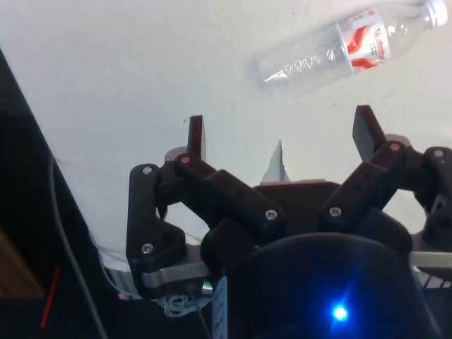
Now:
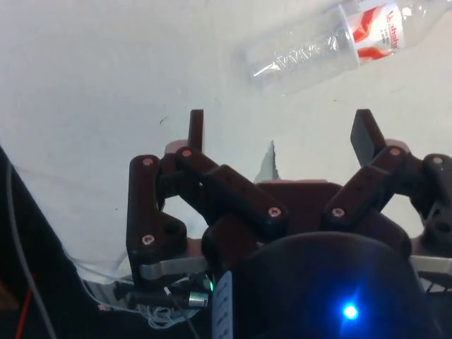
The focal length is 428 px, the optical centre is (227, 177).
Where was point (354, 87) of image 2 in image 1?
[350, 93]
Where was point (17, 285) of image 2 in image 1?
[43, 275]
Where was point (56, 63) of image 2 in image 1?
[99, 70]
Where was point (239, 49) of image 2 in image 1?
[253, 59]
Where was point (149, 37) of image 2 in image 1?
[177, 49]
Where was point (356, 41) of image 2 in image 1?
[350, 53]
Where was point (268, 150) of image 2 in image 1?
[275, 148]
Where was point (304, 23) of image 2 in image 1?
[307, 38]
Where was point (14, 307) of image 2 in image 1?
[40, 295]
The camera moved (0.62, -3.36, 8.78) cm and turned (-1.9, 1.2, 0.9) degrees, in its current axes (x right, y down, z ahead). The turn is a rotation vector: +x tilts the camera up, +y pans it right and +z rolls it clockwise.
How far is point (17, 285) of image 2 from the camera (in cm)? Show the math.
In image 1: (43, 275)
Lens distortion: small
Corrected for the turn = (43, 275) rotated by (1.9, -1.2, -0.9) degrees = (35, 264)
Disparity in y = 264 − 285 = -21 px
Pixels from centre = 264 − 177 = 87 px
Depth = (focal length × move down − pixels from centre × move ahead) / disparity = (428 × (-3.36) − 87 × 8.78) / (-21) = (-1438.08 − 763.86) / (-21) = -2201.94 / (-21) = 104.9 cm
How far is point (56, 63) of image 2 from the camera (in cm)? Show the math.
In image 1: (99, 70)
Lens distortion: small
Corrected for the turn = (99, 70) rotated by (1.9, -1.2, -0.9) degrees = (86, 56)
Disparity in x = 86 − 56 = 30 px
Pixels from centre = 86 − 227 = -141 px
Depth = (focal length × move right − pixels from centre × move ahead) / disparity = (428 × 0.62 − (-141) × 8.78) / 30 = (265.36 − (-1237.98)) / 30 = 1503.34 / 30 = 50.1 cm
